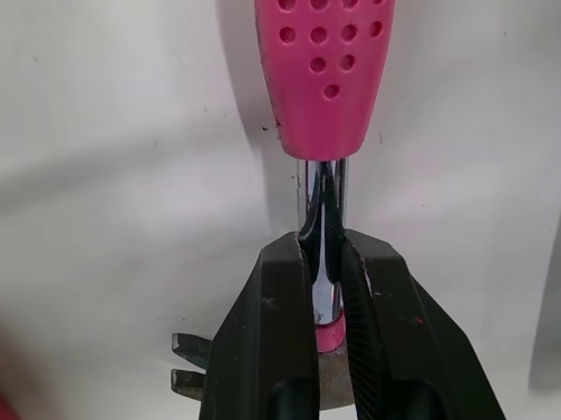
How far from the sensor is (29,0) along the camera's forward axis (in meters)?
0.068

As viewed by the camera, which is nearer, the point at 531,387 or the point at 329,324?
the point at 329,324

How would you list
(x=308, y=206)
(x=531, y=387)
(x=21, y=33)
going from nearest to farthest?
(x=21, y=33) → (x=308, y=206) → (x=531, y=387)

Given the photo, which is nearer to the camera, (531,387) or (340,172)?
(340,172)

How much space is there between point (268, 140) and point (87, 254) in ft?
0.152

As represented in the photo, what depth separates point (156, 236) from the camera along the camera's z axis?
95mm

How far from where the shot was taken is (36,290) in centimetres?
9.7

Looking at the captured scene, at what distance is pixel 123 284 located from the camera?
100mm

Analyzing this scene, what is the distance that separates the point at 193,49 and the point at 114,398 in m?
0.096

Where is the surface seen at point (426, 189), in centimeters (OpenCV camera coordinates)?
(3.3, -0.5, 10.0)

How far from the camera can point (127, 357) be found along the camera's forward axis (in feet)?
0.366

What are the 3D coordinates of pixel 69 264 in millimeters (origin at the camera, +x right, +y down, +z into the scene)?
(-46, 12, 95)

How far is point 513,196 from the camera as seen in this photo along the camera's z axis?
4.10 inches

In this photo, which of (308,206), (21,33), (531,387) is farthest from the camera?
(531,387)

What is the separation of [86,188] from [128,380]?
0.058 m

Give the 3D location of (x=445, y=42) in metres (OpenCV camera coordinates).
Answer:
(0.031, -0.032, 0.082)

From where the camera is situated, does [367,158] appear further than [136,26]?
Yes

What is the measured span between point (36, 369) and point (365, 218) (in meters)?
0.091

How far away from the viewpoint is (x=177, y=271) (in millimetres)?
100

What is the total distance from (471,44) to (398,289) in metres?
0.049

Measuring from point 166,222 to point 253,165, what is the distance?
0.88 inches

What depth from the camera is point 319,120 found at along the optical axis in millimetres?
76

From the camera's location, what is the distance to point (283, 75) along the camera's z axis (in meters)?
0.072
